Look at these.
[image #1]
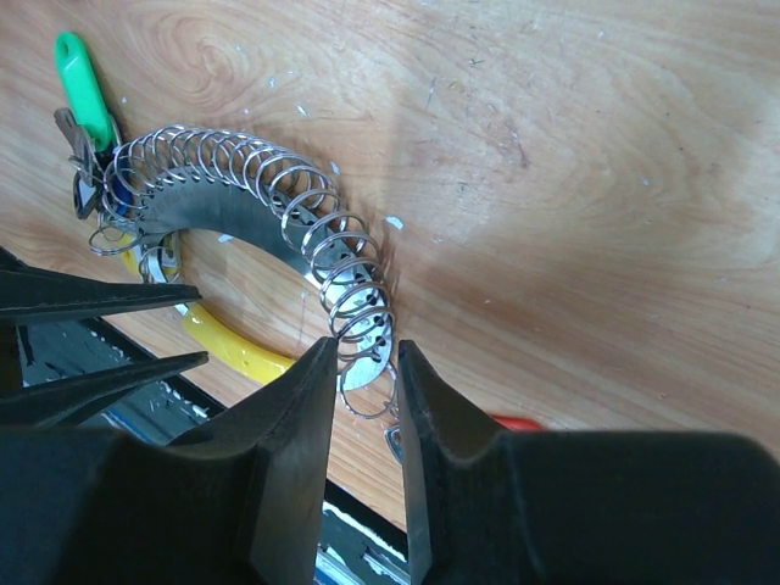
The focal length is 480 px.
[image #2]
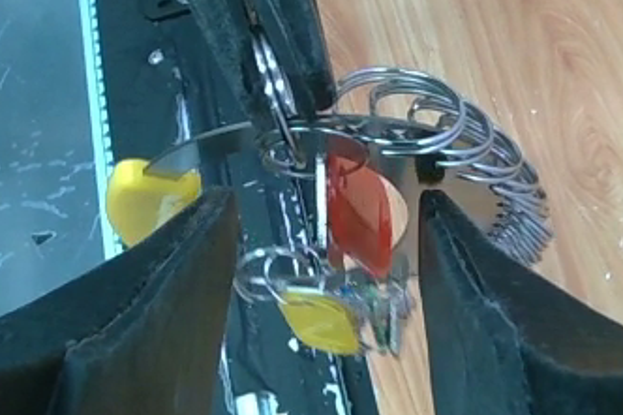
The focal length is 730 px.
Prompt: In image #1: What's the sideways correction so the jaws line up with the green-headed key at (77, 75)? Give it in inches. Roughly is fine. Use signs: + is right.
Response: -5

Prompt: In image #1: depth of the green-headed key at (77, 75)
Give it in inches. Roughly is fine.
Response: 8

